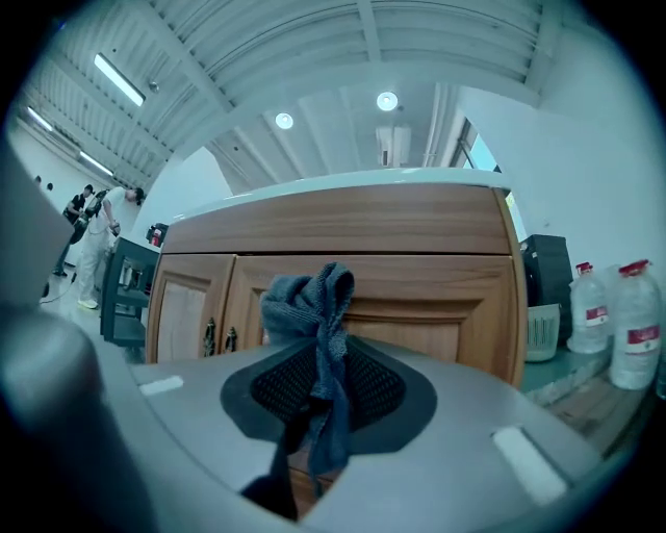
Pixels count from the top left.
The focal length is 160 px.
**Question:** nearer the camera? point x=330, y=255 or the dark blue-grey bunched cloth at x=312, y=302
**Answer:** dark blue-grey bunched cloth at x=312, y=302

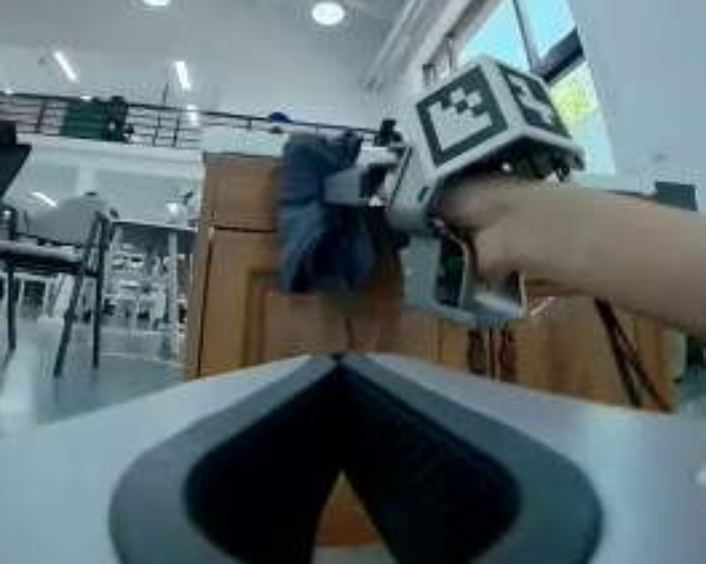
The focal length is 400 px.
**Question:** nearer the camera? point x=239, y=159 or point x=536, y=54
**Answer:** point x=239, y=159

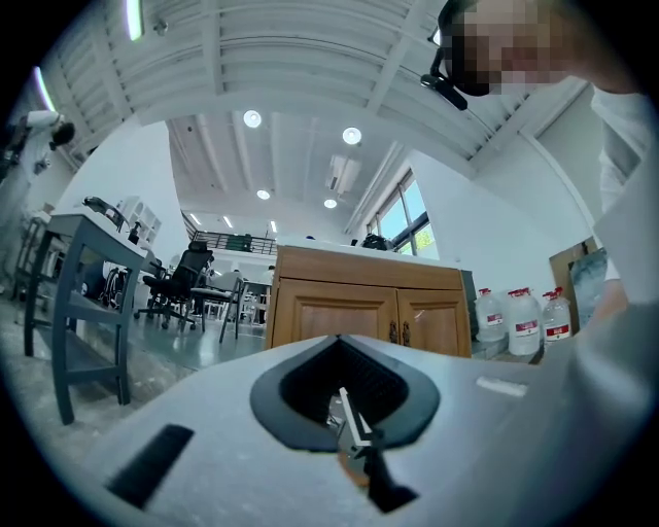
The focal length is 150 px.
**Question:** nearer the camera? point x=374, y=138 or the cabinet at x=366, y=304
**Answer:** cabinet at x=366, y=304

